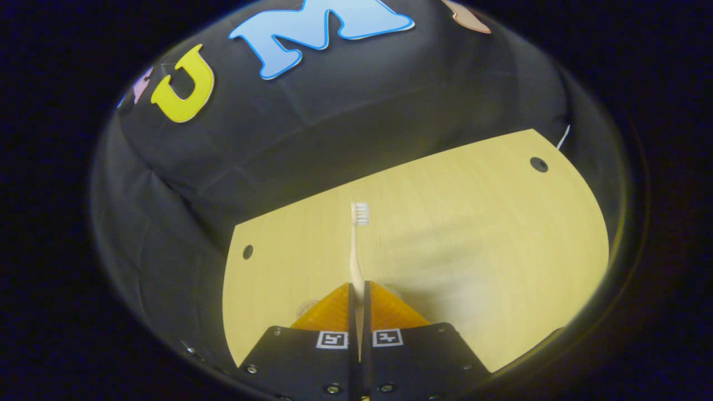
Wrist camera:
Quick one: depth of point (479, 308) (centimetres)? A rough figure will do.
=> 17
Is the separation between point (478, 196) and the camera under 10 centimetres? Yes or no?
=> No
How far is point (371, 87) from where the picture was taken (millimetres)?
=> 299
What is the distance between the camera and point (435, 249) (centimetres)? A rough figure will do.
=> 26
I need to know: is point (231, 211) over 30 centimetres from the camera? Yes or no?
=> Yes
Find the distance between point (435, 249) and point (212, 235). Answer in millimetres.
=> 1000
